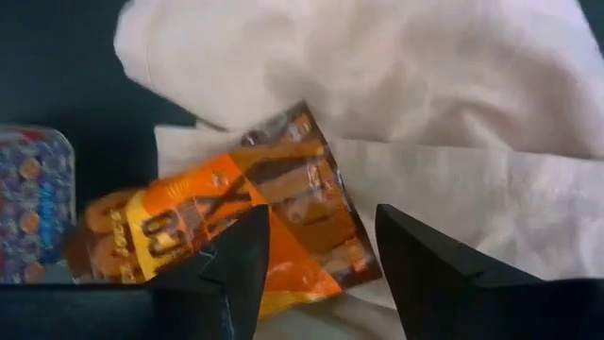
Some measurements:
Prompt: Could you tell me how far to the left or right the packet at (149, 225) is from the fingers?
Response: 7.4 centimetres to the left

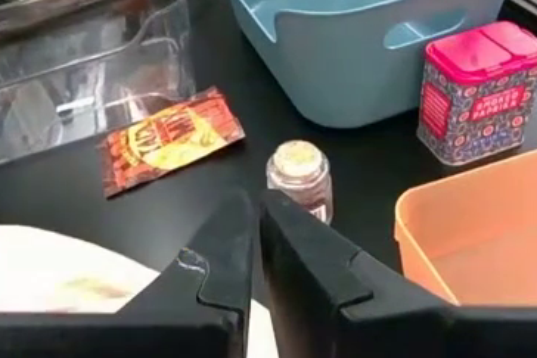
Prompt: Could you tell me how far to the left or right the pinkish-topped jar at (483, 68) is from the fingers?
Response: 15.3 centimetres to the right

